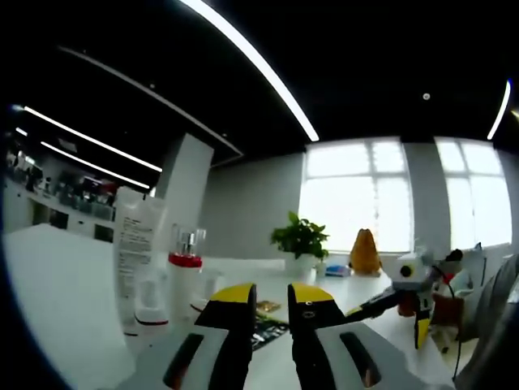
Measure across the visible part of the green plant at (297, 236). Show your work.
True size ≈ 29.8 cm
Endpoints: (278, 228), (322, 247)
Size in pixels = sqrt((322 - 278)^2 + (247 - 228)^2) = 48 px
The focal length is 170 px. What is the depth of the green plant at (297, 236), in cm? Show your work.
Distance = focal length * true size / size in pixels = 170 * 29.8 / 48 = 105.5 cm
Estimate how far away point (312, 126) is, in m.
2.261
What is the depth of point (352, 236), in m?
2.171
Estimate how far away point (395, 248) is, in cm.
178.3
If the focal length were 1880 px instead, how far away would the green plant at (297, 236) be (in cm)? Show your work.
Distance = focal length * true size / size in pixels = 1880 * 29.8 / 48 = 1167.2 cm
